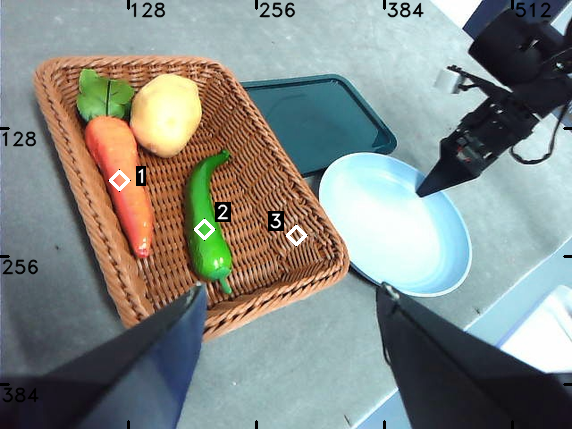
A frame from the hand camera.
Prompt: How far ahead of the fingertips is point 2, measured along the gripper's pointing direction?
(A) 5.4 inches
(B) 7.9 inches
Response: (B)

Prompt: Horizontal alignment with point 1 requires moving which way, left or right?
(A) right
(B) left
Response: (B)

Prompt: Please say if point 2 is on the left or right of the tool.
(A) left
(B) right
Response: (A)

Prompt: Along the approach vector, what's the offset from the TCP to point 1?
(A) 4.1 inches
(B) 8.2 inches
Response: (B)

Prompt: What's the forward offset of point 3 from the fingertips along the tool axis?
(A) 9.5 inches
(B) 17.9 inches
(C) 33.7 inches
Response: (A)

